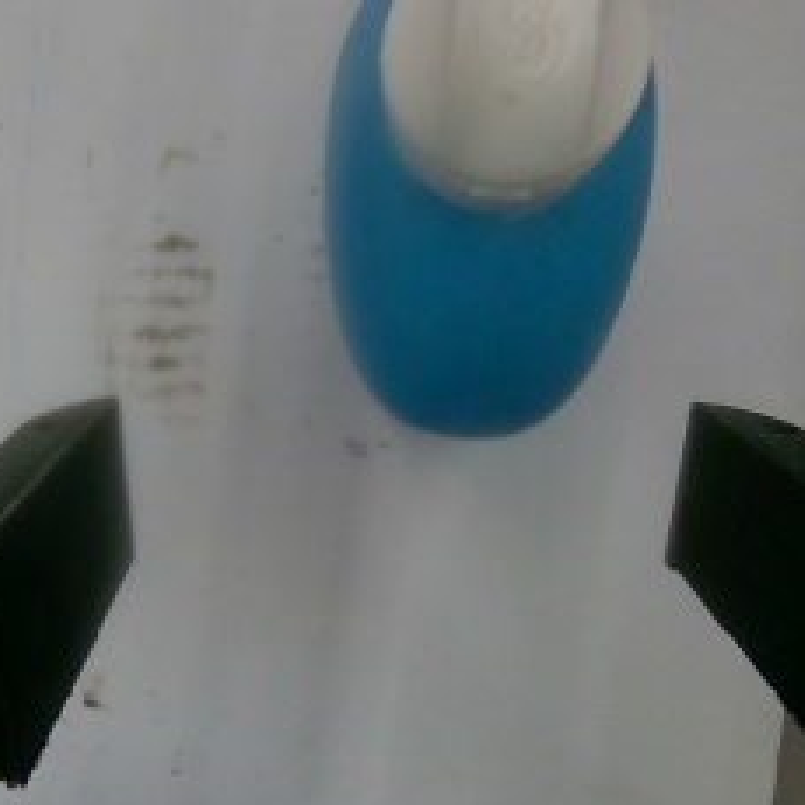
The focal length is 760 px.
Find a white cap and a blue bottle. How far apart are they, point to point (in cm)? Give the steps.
White cap: at (512, 75), depth ≈ 8.7 cm
Blue bottle: at (488, 197), depth ≈ 10.0 cm
Difference across the image ≈ 1.0 cm
Depth difference = 10.0 − 8.7 = 1.3 cm
Distance = √(difference across the image² + depth difference²) = √(1.0² + 1.3²) = 1.6 cm
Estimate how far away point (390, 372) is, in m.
0.131
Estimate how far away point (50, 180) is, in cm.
29.2
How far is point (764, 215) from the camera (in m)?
0.267
